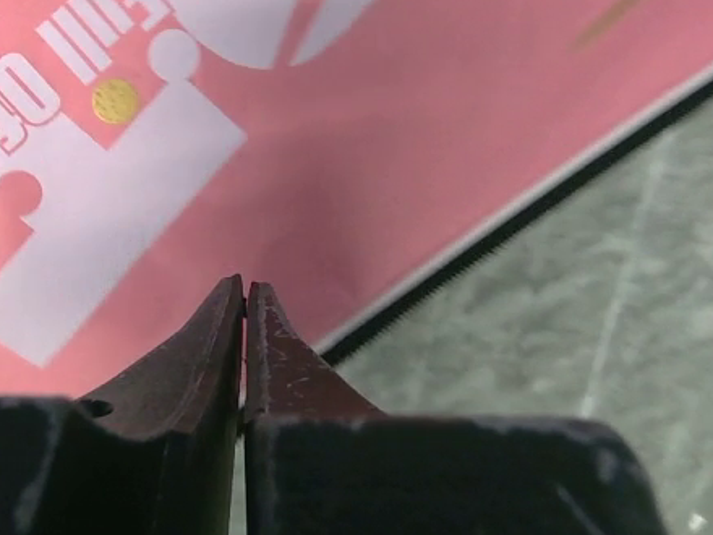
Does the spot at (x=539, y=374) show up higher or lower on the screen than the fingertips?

In the photo, the spot at (x=539, y=374) appears lower than the fingertips.

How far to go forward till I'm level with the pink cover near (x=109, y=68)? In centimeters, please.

Ignoring sideways offset, the pink cover near (x=109, y=68) is ahead of the fingertips along the gripper's pointing direction by 5.7 cm.

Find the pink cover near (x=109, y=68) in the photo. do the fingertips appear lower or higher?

In the photo, the fingertips appear lower than the pink cover near (x=109, y=68).

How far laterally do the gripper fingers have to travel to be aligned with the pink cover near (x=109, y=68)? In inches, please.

The side offset from the fingertips to the pink cover near (x=109, y=68) works out to 1.5 in to the left.

